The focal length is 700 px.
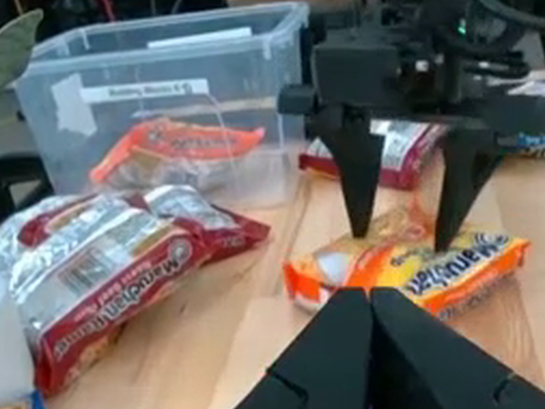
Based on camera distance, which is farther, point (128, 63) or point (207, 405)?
point (128, 63)

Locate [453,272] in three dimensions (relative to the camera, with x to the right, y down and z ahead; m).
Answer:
(0.110, 0.041, 0.422)

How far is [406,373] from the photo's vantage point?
79 mm

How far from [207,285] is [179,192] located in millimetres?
88

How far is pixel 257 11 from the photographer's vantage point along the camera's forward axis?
0.697 metres

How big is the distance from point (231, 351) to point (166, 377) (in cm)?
4.1

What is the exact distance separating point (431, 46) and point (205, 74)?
0.246 m

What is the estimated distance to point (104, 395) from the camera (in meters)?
0.406

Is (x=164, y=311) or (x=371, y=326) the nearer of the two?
(x=371, y=326)

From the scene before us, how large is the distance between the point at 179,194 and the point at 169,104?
0.086 metres

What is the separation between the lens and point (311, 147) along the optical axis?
65.0cm

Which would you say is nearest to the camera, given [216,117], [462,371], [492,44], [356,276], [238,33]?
[462,371]

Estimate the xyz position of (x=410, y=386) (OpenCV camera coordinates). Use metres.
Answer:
(0.015, 0.020, 0.077)

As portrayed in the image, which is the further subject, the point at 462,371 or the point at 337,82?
the point at 337,82

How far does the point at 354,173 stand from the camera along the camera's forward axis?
45.5 centimetres

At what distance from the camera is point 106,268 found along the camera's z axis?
1.439ft

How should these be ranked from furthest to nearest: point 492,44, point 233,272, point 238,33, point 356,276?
point 238,33
point 233,272
point 356,276
point 492,44

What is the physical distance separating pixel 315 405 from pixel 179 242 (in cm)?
39.4

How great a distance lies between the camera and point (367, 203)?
1.547ft

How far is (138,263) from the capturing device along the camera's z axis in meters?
0.440

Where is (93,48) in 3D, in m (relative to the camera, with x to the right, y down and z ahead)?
(-0.185, -0.162, 0.727)

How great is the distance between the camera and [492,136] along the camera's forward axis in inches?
16.41

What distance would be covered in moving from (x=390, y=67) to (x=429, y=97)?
0.103ft
